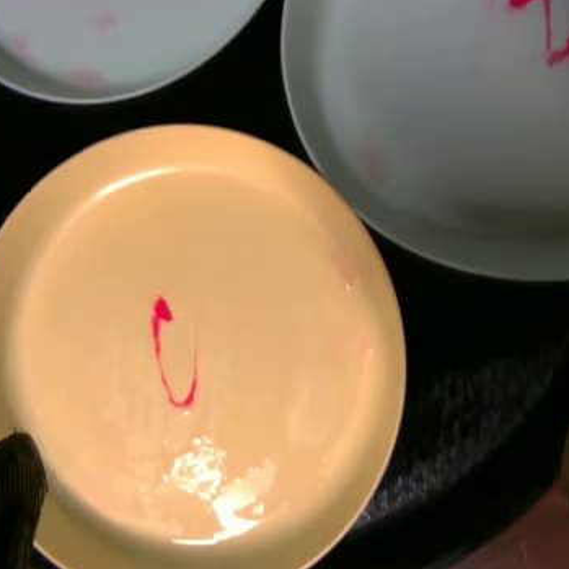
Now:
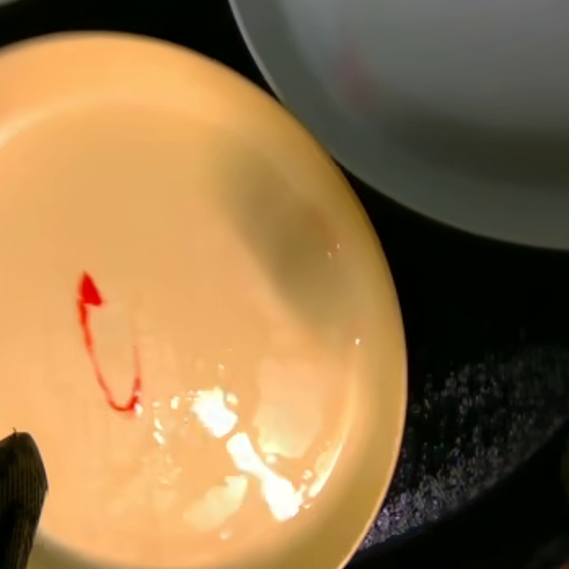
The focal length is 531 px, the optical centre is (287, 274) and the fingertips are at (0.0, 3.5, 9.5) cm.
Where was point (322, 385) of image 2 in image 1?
[339, 392]
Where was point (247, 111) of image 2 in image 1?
[298, 182]
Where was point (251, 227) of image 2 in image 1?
[295, 268]
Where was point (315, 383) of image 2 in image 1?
[334, 391]
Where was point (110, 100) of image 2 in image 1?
[195, 171]
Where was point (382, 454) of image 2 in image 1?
[381, 447]
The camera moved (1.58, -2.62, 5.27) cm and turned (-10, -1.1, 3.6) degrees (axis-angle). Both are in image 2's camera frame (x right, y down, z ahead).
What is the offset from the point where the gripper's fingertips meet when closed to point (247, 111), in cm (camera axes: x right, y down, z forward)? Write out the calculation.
In image 1: (298, 182)
Lens distortion: small
Without the rotation = (298, 182) rotated by (10, 1.1, -3.6) degrees = (300, 82)
Disparity in x = 300 - 247 = 53 px
Pixels from centre = 300 - 287 = 13 px
Depth = (focal length · move right - pixels from centre · move ahead) / disparity = (531 · 1.58 - 13 · 5.27) / 53 = (838.98 - 68.51) / 53 = 770.47 / 53 = 14.5 cm
Right of the camera = (x - centre x) · depth / focal length = (247 - 287) · 14.5 / 531 = -1.1 cm
Down from the camera = (y - centre y) · depth / focal length = (111 - 274) · 14.5 / 531 = -4.5 cm
From the fingertips = (right, down, depth) - fingertips = (-1.1, -4.5, 14.5) - (0.0, 3.5, 9.5) = (-1.1, -8.0, 5.0) cm
Between the fingers? no
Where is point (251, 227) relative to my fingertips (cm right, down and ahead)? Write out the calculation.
In image 1: (295, 268)
Lens distortion: small
Without the rotation = (295, 268) rotated by (10, 1.1, -3.6) degrees = (302, 173)
Disparity in y = 173 - 227 = -54 px
Pixels from centre = 173 - 274 = -101 px
Depth = (focal length · move down - pixels from centre · move ahead) / disparity = (531 · (-2.62) - (-101) · 5.27) / (-54) = (-1391.22 - (-532.27)) / (-54) = -858.95 / (-54) = 15.9 cm
Right of the camera = (x - centre x) · depth / focal length = (251 - 287) · 15.9 / 531 = -1.1 cm
Down from the camera = (y - centre y) · depth / focal length = (227 - 274) · 15.9 / 531 = -1.4 cm
From the fingertips = (right, down, depth) - fingertips = (-1.1, -1.4, 15.9) - (0.0, 3.5, 9.5) = (-1.1, -4.9, 6.4) cm
Between the fingers? no
